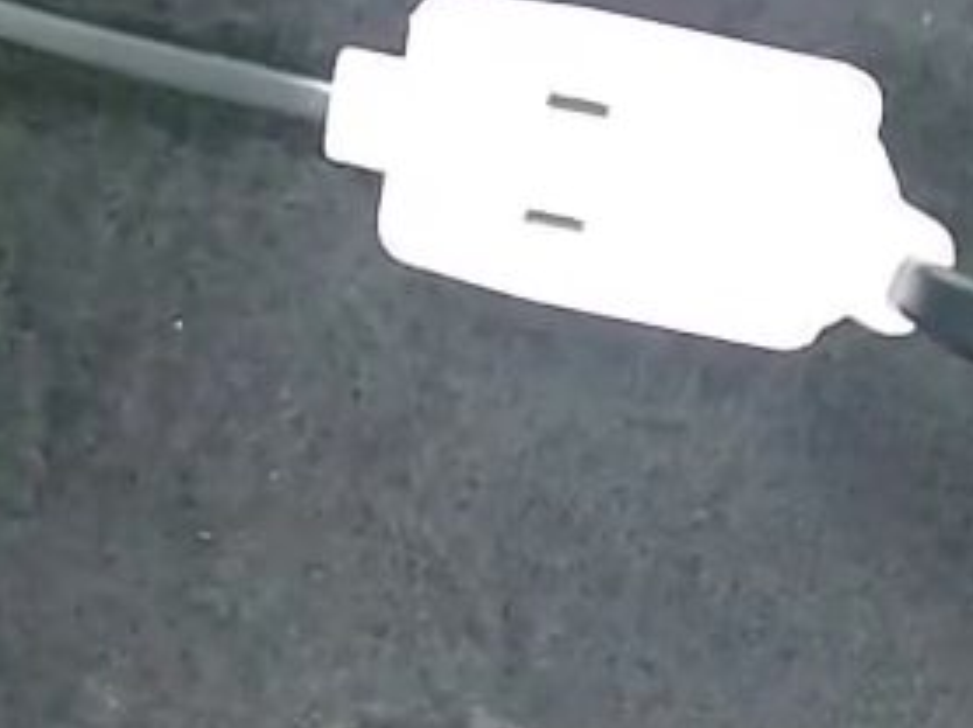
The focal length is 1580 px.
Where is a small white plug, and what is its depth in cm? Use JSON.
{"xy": [642, 173], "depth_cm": 16.2}
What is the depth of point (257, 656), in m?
0.204
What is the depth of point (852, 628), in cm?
20.1
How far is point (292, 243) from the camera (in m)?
0.184
